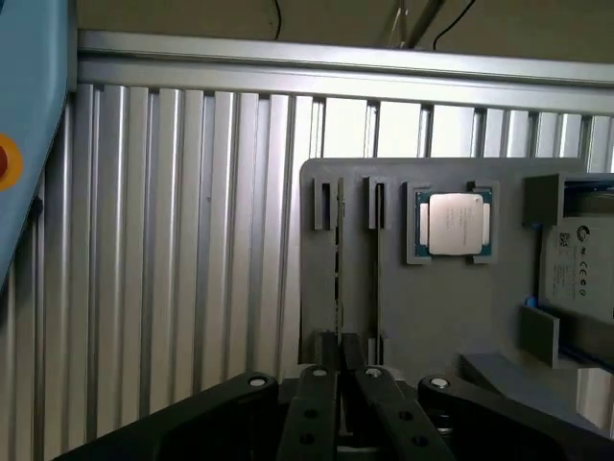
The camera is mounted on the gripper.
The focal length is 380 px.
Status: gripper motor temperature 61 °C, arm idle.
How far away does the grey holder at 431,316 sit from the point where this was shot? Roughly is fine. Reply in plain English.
Looks like 27 cm.
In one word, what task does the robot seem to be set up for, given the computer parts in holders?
Assembly
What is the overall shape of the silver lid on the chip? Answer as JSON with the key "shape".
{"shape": "square"}
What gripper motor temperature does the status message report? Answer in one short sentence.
The gripper motor temperature is 61 °C.
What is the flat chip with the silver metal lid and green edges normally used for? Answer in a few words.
Processing data in a computer
